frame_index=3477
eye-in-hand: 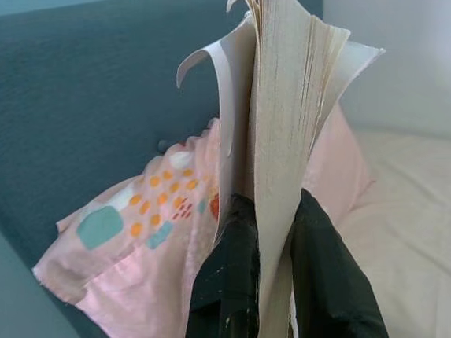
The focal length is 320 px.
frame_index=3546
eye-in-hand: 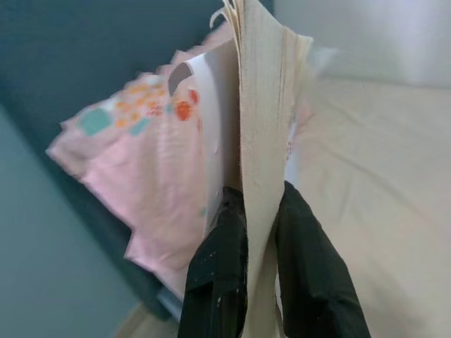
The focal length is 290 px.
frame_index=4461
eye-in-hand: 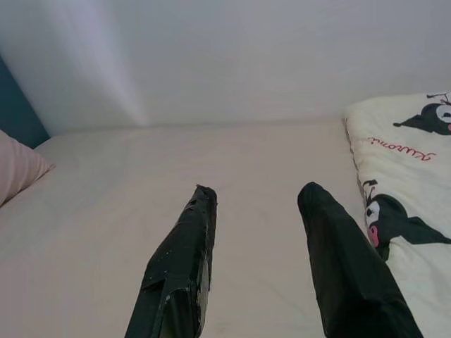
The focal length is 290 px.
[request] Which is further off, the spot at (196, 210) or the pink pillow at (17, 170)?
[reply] The pink pillow at (17, 170).
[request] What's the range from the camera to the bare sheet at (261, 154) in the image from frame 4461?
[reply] 85.4 cm.
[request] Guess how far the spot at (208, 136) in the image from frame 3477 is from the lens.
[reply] 46.8 cm.
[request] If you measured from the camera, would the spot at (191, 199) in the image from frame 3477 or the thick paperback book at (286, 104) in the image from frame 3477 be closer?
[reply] The thick paperback book at (286, 104) in the image from frame 3477.
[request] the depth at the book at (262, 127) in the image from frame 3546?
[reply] 8.1 cm.
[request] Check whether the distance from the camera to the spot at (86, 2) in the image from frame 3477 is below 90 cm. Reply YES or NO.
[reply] YES.
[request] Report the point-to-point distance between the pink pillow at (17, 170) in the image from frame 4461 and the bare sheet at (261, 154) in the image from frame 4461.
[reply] 77.4 cm.
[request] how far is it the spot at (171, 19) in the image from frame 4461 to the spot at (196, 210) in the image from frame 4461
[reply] 94.4 cm.
